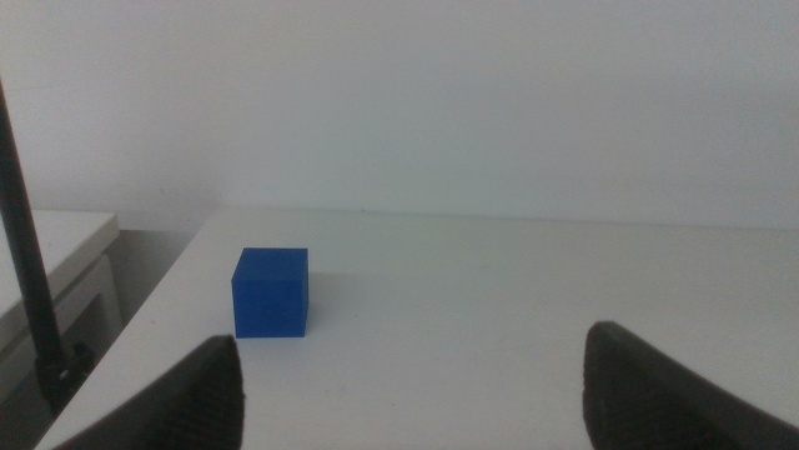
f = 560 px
Q1. how far is the hand from the blue cube at the finger tips
A. 68.1 cm
B. 31.7 cm
A1. B

Q2. sideways offset the dark vertical pole vs gripper
A. 29.4 cm to the left
B. 29.4 cm to the right
A2. A

